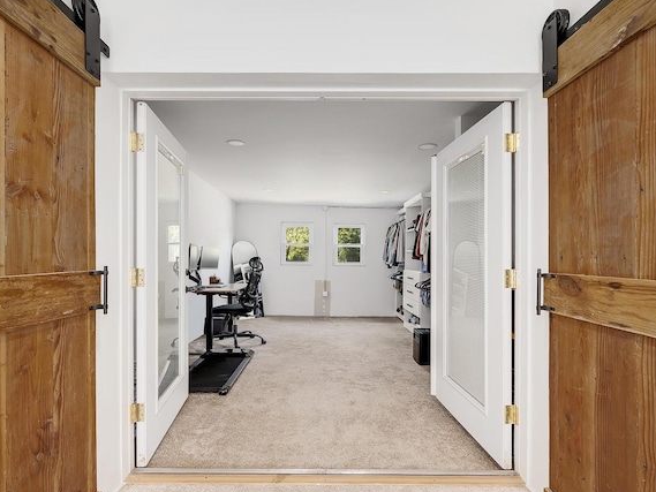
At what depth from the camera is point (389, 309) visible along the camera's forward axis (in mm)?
7357

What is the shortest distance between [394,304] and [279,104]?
5.57 metres

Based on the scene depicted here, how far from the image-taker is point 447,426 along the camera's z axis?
2407 mm

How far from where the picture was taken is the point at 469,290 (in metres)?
2.25

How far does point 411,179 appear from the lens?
479cm

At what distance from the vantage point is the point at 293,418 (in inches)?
99.9

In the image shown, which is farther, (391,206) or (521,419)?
(391,206)

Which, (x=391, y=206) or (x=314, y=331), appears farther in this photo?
(x=391, y=206)

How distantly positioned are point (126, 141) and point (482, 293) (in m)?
2.05

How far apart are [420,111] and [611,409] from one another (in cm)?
208

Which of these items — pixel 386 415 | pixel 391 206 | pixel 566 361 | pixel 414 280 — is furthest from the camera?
pixel 391 206

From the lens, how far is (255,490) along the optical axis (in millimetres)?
1698

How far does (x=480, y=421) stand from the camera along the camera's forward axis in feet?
6.74

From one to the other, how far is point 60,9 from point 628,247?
7.05 feet

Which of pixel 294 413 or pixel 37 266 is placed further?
pixel 294 413

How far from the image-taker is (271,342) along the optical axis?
490cm

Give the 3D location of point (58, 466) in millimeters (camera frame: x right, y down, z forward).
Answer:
(-996, 813, 1306)

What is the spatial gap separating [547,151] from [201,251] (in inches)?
152

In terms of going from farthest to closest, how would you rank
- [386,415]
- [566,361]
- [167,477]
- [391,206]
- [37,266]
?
[391,206] → [386,415] → [167,477] → [566,361] → [37,266]

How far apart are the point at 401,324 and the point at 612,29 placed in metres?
5.64

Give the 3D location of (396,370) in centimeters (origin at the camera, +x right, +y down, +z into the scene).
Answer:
(69, 127, 368)

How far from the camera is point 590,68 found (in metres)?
1.37

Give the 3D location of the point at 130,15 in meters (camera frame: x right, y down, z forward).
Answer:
(-0.87, -1.02, 1.61)
